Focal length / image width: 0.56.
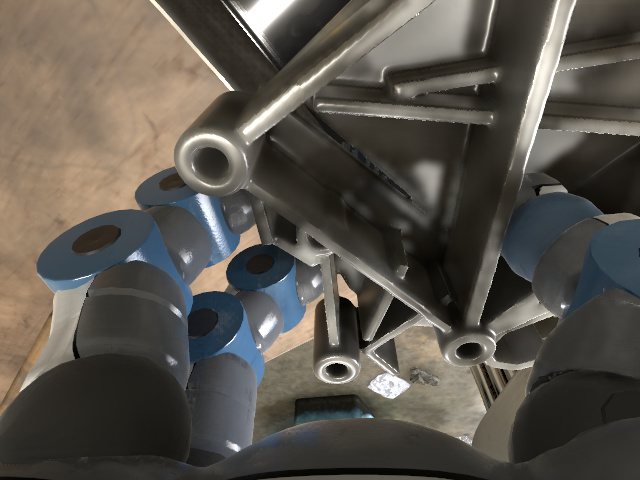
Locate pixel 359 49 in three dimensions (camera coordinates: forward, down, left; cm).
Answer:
(7.0, -3.6, -0.8)

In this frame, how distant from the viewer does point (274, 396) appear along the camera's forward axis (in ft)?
6.534

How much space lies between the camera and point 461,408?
200.7 cm

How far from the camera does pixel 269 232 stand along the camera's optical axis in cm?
10.1

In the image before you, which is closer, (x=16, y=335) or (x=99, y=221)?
(x=99, y=221)

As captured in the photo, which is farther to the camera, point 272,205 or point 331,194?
point 331,194

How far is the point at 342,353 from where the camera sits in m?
0.124

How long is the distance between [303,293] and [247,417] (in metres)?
0.040

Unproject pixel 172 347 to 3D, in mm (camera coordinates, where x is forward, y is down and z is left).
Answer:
(61, 18, 24)

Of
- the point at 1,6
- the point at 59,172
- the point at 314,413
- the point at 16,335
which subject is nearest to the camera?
the point at 1,6

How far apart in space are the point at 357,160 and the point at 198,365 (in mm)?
71

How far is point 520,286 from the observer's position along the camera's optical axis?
0.360 ft

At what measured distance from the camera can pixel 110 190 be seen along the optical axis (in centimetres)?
25.1

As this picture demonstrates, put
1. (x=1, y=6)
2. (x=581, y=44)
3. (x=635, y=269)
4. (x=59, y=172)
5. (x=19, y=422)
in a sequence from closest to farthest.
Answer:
1. (x=19, y=422)
2. (x=635, y=269)
3. (x=581, y=44)
4. (x=1, y=6)
5. (x=59, y=172)

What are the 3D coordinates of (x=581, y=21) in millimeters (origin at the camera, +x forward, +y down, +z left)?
(87, -52, -62)

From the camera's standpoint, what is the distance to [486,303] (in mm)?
116

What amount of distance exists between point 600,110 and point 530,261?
44mm

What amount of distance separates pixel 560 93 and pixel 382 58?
49 mm

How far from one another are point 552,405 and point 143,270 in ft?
0.234

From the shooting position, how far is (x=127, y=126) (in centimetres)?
22.4

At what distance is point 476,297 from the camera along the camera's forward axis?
10.5cm

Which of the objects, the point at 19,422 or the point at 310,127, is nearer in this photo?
the point at 19,422

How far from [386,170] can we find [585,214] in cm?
5.1
